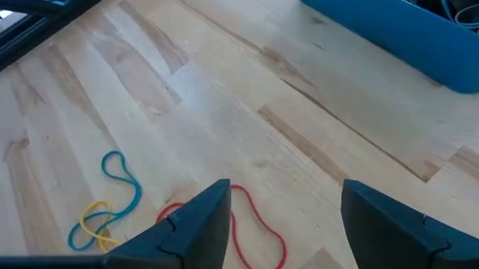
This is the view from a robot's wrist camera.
> Would the hand remain short of the teal bin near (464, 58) following a 6 centimeters forward move along its axis?
Yes.
> In order to align with the teal bin, should the arm translate left or right?
Right.
> Am I supposed to move up or down in my camera frame to point at the teal bin?
Up.
